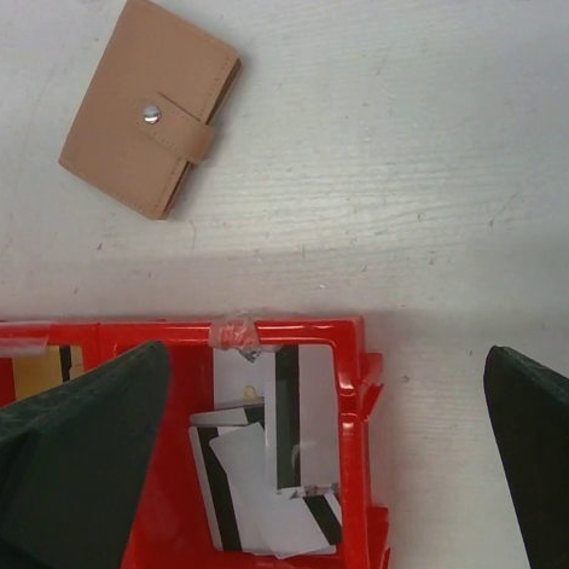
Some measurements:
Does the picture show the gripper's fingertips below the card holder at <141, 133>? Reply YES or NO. YES
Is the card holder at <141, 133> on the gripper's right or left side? left
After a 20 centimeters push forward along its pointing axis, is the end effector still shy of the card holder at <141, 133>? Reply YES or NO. NO
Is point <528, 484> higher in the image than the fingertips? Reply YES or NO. NO
